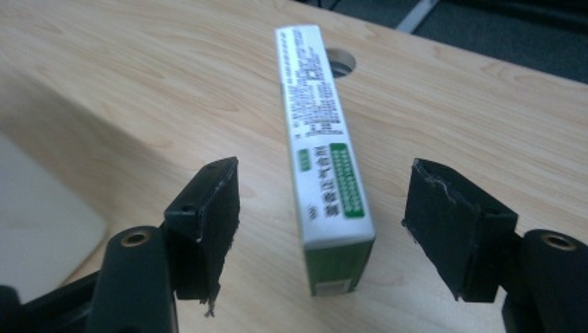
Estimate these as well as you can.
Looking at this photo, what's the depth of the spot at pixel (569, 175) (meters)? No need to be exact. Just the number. 0.22
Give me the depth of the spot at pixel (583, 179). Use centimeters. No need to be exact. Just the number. 22
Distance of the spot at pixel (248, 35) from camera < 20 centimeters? no
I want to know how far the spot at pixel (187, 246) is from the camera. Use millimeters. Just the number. 71
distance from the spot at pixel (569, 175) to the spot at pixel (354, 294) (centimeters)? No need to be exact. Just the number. 19
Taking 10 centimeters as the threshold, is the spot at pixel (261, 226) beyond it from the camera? yes
